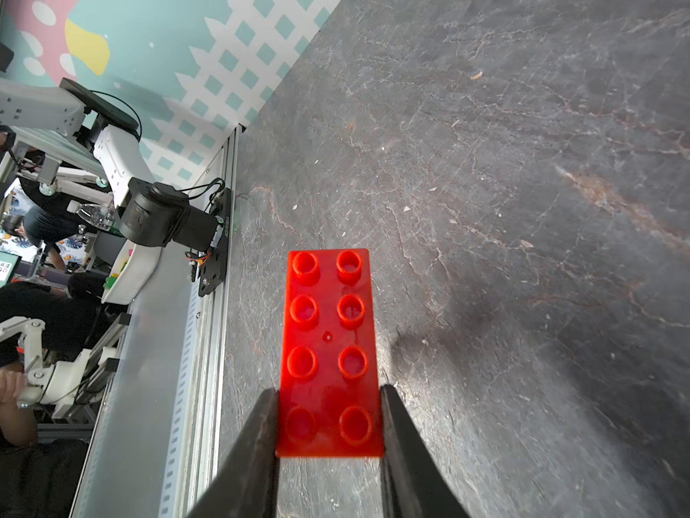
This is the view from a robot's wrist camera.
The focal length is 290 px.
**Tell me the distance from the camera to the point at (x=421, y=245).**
215mm.

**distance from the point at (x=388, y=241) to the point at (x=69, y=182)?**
983mm.

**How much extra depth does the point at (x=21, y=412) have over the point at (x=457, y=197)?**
547mm.

